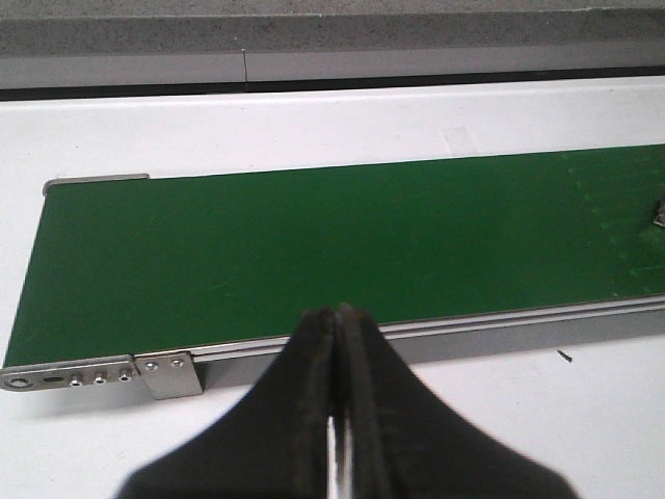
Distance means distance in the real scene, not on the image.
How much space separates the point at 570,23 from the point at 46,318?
0.57 m

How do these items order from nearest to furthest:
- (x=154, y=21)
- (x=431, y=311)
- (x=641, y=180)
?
(x=431, y=311) < (x=641, y=180) < (x=154, y=21)

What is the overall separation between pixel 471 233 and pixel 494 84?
304 millimetres

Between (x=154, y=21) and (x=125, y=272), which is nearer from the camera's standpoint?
(x=125, y=272)

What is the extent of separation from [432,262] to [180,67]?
357 mm

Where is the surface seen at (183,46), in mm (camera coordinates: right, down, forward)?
(-153, -186, 528)

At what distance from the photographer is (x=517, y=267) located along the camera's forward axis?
37.5 centimetres

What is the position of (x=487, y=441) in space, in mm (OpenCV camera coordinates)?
(18, 25, 61)

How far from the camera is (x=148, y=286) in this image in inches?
13.72

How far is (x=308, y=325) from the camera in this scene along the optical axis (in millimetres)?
103

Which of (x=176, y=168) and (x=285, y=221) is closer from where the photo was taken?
(x=285, y=221)

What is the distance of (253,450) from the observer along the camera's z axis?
0.06 metres

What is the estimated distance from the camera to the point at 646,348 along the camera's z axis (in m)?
0.42

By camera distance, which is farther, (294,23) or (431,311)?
(294,23)

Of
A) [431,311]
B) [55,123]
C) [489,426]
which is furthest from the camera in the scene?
[55,123]

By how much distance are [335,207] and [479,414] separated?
0.19m

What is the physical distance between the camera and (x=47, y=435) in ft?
1.16

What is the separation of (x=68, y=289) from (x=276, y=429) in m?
0.32

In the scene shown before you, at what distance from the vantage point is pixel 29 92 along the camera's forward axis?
55.3cm

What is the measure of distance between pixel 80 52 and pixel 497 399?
1.644ft

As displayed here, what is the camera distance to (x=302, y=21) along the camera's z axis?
0.52 m

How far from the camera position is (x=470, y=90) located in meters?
0.61

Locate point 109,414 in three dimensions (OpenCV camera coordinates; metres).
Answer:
(-0.157, 0.131, 0.364)
